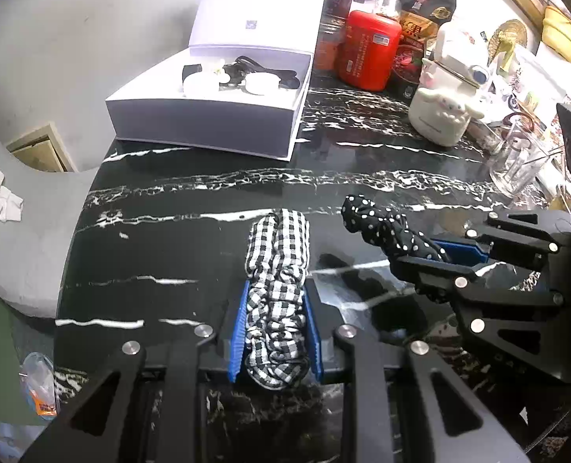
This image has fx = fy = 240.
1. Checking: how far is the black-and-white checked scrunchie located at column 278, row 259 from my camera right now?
About 12 centimeters.
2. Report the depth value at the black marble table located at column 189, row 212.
About 19 centimeters.
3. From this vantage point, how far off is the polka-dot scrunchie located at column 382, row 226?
About 14 centimeters.
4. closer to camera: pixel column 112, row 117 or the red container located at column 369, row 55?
Pixel column 112, row 117.
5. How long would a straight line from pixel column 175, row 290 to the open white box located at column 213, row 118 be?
About 16 centimeters.
